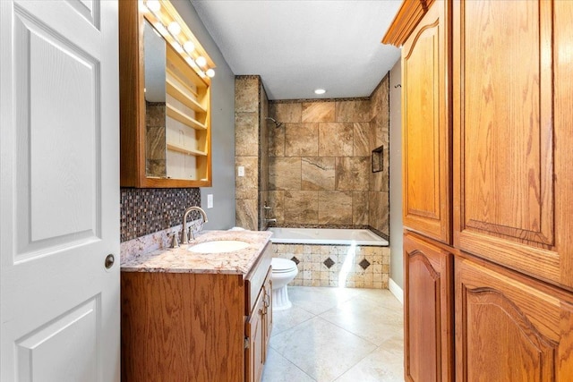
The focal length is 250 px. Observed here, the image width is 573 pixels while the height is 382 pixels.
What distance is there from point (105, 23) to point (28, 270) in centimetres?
86

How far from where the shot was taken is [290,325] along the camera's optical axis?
7.14 feet

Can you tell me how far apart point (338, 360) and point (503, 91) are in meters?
1.80

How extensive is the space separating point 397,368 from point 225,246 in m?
1.39

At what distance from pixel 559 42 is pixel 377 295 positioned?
107 inches

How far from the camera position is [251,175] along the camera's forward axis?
306 centimetres

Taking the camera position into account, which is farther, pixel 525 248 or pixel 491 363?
pixel 491 363

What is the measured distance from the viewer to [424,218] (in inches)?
44.6

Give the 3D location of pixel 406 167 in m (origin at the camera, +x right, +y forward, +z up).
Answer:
(0.64, 1.34, 0.12)

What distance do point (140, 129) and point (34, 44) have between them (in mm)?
460

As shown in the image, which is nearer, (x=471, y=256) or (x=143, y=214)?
(x=471, y=256)

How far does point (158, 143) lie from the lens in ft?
4.27

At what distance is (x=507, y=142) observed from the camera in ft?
2.24

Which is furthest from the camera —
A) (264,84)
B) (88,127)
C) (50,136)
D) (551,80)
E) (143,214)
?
(264,84)

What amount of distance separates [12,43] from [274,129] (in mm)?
3427

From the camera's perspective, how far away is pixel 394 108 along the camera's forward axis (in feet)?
9.10

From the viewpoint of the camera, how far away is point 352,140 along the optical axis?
12.5ft

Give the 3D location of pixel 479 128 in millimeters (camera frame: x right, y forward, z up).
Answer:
(604, 788, 196)

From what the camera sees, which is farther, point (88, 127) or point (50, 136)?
point (88, 127)

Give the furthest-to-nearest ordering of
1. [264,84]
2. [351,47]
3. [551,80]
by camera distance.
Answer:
[264,84], [351,47], [551,80]

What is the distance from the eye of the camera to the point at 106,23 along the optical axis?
0.93 m

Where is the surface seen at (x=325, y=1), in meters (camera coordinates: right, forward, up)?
(0.28, 1.79, 1.35)

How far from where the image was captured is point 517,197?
0.66 metres
